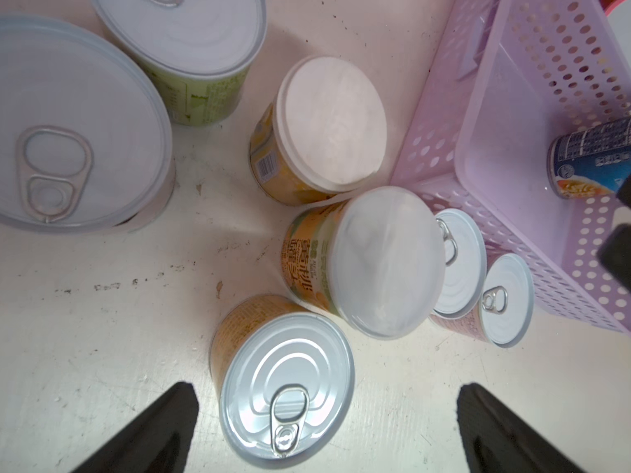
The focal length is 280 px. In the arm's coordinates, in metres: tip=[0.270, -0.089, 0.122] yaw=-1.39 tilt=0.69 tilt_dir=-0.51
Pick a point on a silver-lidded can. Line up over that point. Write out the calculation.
Silver-lidded can: at (281, 364)
Where the gripper would land: (277, 353)
Gap right in the image ≈ 0.002 m
Gap up in the image ≈ -0.005 m
Image right, in the arm's axes = (cos(yaw), sin(yaw)) = (cos(-1.39), sin(-1.39)) = (0.180, -0.984)
Image up, in the arm's axes = (-sin(yaw), cos(yaw)) = (0.984, 0.180)
Move = gap right × image right + gap up × image up = 0.002 × (0.180, -0.984) + (-0.005) × (0.984, 0.180) = (-0.005, -0.003) m
New position = tip + move = (0.270, -0.089) + (-0.005, -0.003) = (0.265, -0.092) m
Distance to move = √((-0.005)² + (-0.003)²) = 0.006 m
Lined up before the move (within 0.02 m)? 0.006 < 0.02, so yes
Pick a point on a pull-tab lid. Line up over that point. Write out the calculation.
Pull-tab lid: at (202, 38)
Where the gripper would land: (277, 353)
Gap right in the image ≈ -0.037 m
Gap up in the image ≈ 0.140 m
Image right, in the arm's axes = (cos(yaw), sin(yaw)) = (cos(-1.39), sin(-1.39)) = (0.180, -0.984)
Image up, in the arm's axes = (-sin(yaw), cos(yaw)) = (0.984, 0.180)
Move = gap right × image right + gap up × image up = -0.037 × (0.180, -0.984) + 0.140 × (0.984, 0.180) = (0.131, 0.062) m
New position = tip + move = (0.270, -0.089) + (0.131, 0.062) = (0.401, -0.027) m
Distance to move = √(0.131² + 0.062²) = 0.145 m
Lined up before the move (within 0.02 m)? 0.145 ≥ 0.02, so no
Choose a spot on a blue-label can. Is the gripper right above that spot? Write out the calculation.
Blue-label can: at (594, 157)
Where the gripper would land: (277, 353)
Gap right in the image ≈ 0.400 m
Gap up in the image ≈ 0.158 m
Image right, in the arm's axes = (cos(yaw), sin(yaw)) = (cos(-1.39), sin(-1.39)) = (0.180, -0.984)
Image up, in the arm's axes = (-sin(yaw), cos(yaw)) = (0.984, 0.180)
Move = gap right × image right + gap up × image up = 0.400 × (0.180, -0.984) + 0.158 × (0.984, 0.180) = (0.227, -0.365) m
New position = tip + move = (0.270, -0.089) + (0.227, -0.365) = (0.497, -0.454) m
Distance to move = √(0.227² + (-0.365)²) = 0.430 m
Lined up (within 0.02 m)? 0.430 ≥ 0.02, so no
